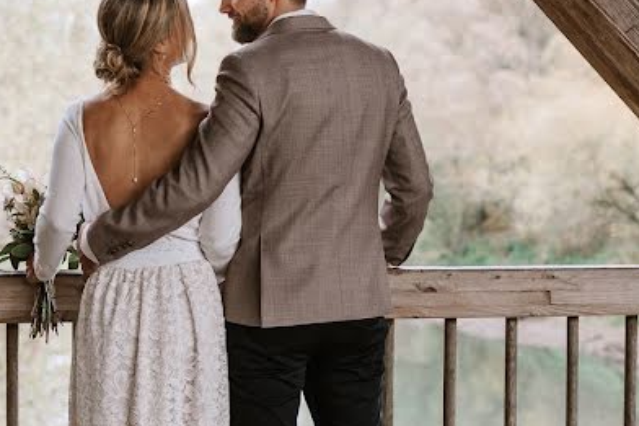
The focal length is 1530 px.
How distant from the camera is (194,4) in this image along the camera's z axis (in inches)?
637

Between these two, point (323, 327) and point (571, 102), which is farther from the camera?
point (571, 102)

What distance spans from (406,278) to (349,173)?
0.36m

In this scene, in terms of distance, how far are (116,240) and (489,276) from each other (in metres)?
0.84

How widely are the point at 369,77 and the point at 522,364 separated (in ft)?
47.1

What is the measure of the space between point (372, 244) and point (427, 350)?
14671 millimetres

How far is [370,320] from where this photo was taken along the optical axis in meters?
3.06

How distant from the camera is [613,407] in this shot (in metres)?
16.1

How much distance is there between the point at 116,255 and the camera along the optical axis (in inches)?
118

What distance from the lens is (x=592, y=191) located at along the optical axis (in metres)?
18.9

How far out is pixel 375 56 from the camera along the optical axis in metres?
3.02

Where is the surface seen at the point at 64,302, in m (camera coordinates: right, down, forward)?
(-0.53, 0.19, 3.16)

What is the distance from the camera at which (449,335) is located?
329 centimetres

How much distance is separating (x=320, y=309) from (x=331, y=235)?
0.15 meters

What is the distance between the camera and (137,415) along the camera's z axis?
298 centimetres

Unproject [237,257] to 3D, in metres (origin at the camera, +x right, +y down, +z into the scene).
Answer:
(-0.16, 0.09, 3.04)

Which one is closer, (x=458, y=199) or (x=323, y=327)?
(x=323, y=327)

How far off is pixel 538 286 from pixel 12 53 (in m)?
9.47

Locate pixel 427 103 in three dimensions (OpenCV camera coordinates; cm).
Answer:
(138, -139, 1962)

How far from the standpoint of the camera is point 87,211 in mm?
3021
